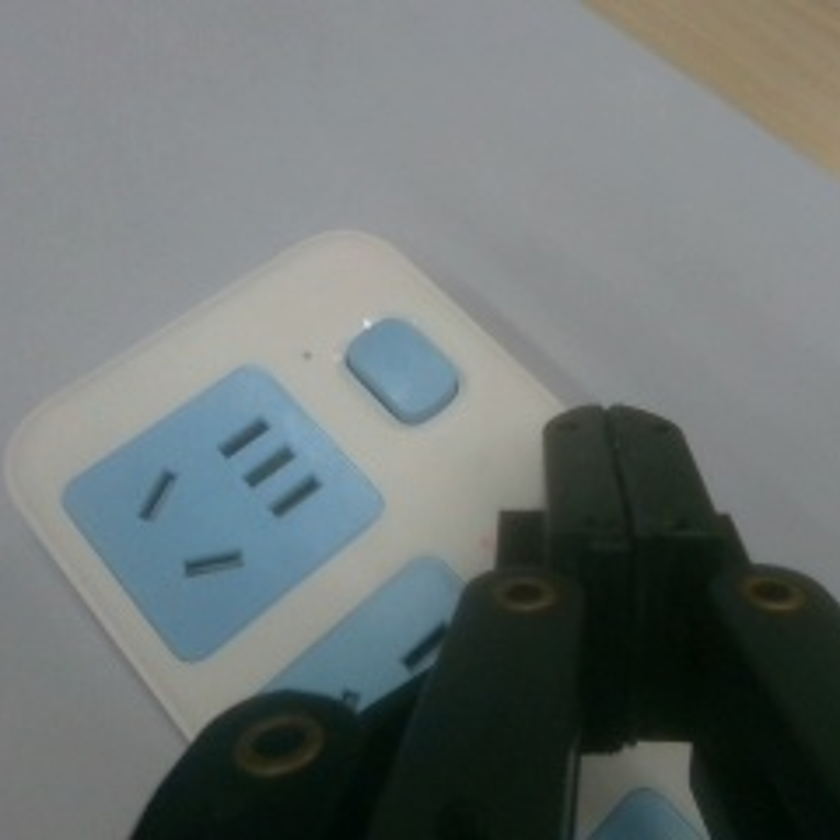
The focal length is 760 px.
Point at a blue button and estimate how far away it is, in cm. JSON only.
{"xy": [400, 369], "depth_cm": 12.2}
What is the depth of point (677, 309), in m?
0.17
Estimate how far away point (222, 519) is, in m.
0.11
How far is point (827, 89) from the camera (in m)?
0.24
